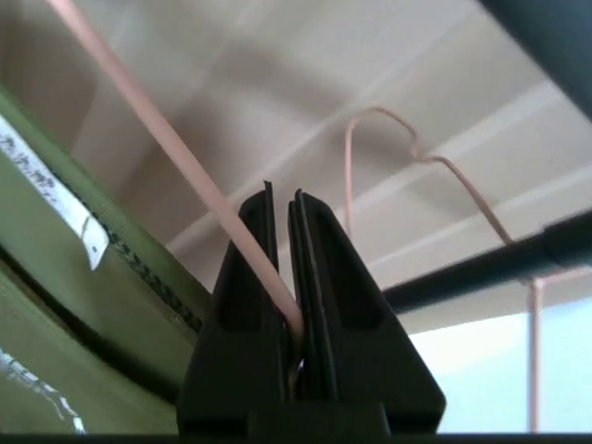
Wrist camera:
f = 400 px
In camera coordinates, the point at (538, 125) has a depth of 21 inches.
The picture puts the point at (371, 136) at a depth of 21 inches.
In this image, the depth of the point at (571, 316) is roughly 35 inches.
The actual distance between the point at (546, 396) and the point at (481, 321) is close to 7 inches.
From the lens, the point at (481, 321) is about 40 inches away.
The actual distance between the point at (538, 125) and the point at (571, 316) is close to 22 inches.
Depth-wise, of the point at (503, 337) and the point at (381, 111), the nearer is the point at (381, 111).
